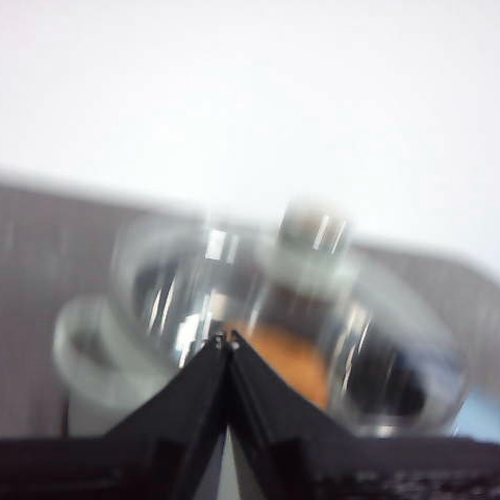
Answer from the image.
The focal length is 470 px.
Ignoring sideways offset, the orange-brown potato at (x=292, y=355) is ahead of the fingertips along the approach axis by 0.199 m.
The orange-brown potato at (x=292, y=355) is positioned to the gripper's right.
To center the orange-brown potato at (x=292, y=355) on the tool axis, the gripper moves 0.051 m right and 0.133 m down.
